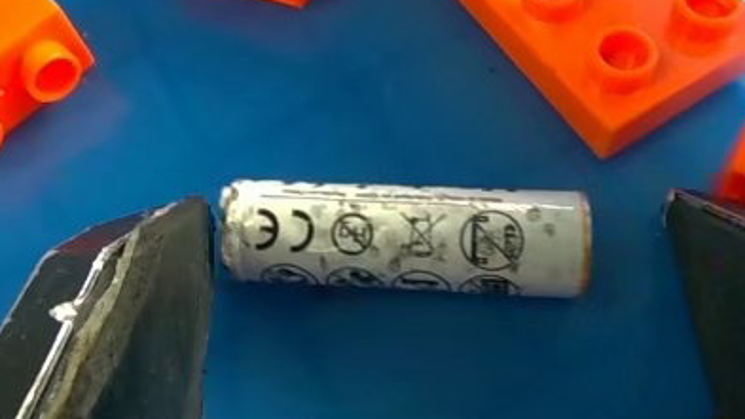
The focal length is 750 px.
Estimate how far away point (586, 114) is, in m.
0.10
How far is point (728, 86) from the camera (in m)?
0.11
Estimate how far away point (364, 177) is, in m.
0.11
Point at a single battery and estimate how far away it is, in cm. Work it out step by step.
Pixel: (404, 241)
Endpoints: (221, 232), (590, 245)
Size in the image = √((590 − 221)² + (245 − 232)²) = 369 px
Actual size ≈ 4.6 cm
Depth = focal length × actual size ÷ size in the image = 750 × 4.6 ÷ 369 = 9.3 cm
